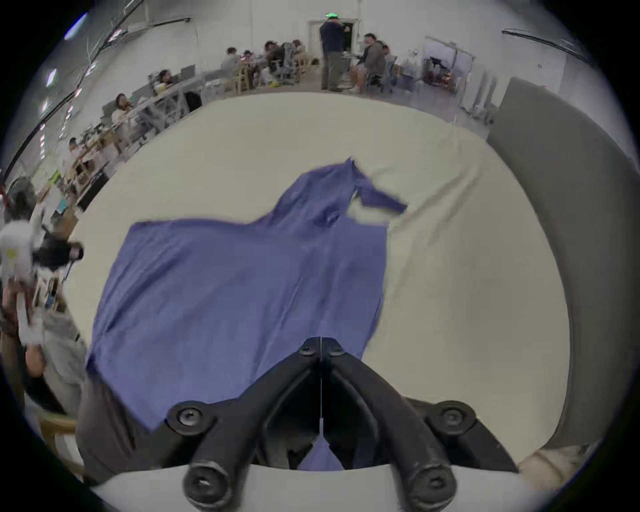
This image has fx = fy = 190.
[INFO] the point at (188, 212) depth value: 33.9 centimeters
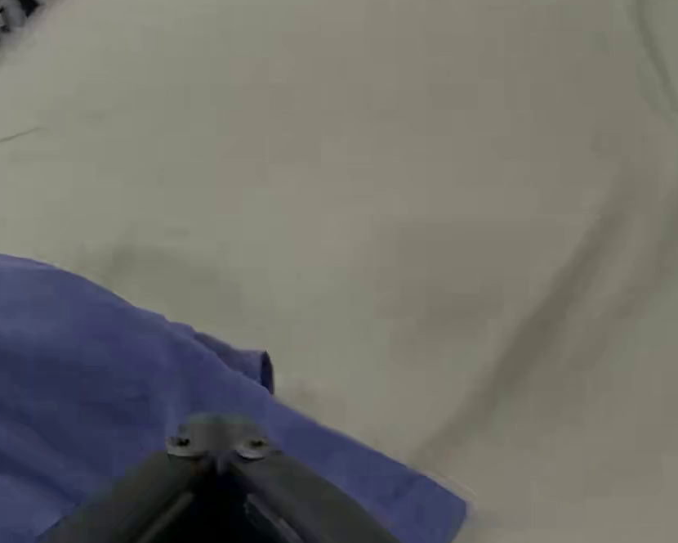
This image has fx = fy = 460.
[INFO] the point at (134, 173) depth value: 42.5 centimeters
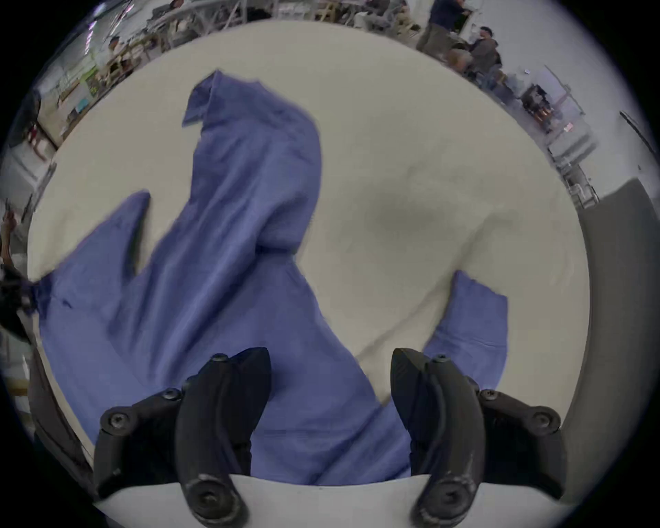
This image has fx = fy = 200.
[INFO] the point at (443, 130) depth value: 19.0 centimeters
